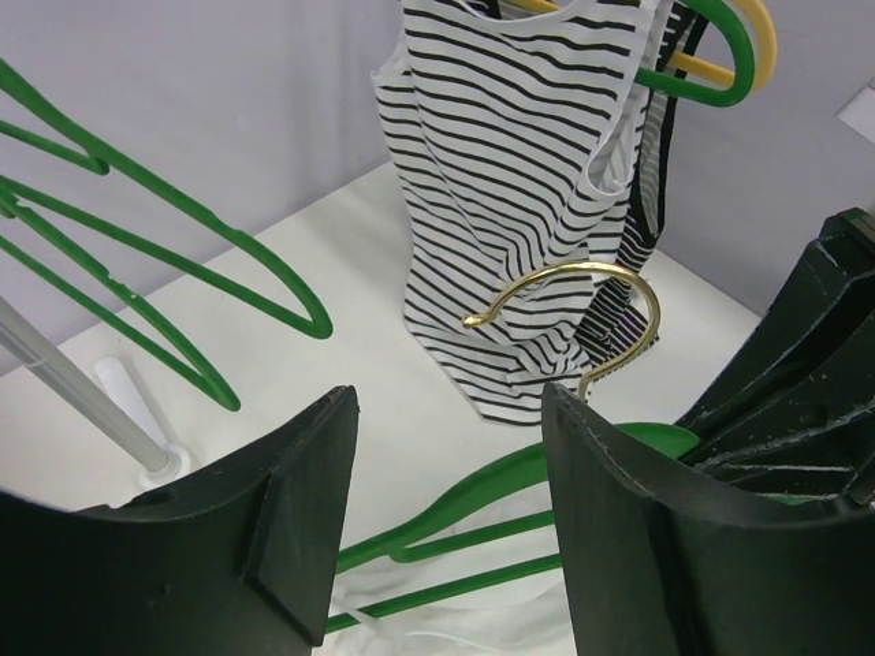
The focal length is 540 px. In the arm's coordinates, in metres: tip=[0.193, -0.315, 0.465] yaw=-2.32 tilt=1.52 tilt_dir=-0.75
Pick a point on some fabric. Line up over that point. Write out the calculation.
Fabric: pixel (512, 116)
Spot straight below the gripper: (448, 489)
Offset right in the picture ≈ 0.058 m
Offset up in the picture ≈ 0.398 m
Picture right, in the arm's axes = (cos(yaw), sin(yaw)) = (cos(-2.32), sin(-2.32)) = (-0.681, -0.732)
Picture up, in the arm's axes = (-sin(yaw), cos(yaw)) = (0.732, -0.681)
Move = offset right × picture right + offset up × picture up = 0.058 × (-0.681, -0.732) + 0.398 × (0.732, -0.681) = (0.252, -0.313) m
Goal = tip + move = (0.193, -0.315) + (0.252, -0.313) = (0.445, -0.628) m
Distance to move = √(0.252² + (-0.313)²) = 0.402 m
Already lined up (within 0.02 m)? 0.402 ≥ 0.02, so no
